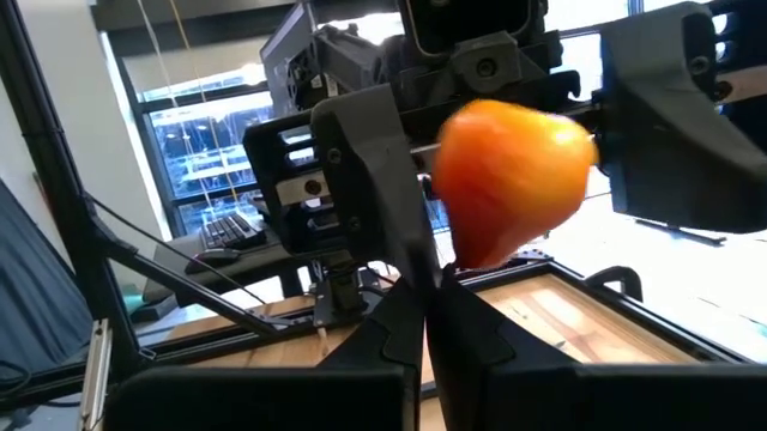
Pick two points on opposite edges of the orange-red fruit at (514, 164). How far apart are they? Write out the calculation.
Real size ~ 3.8 cm
Edges: (494, 266), (526, 107)
Size in pixels = sqrt((526 - 494)**2 + (266 - 107)**2) = 162 px
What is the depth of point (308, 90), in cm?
44.7
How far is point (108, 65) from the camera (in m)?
2.87
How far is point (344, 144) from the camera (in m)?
0.13
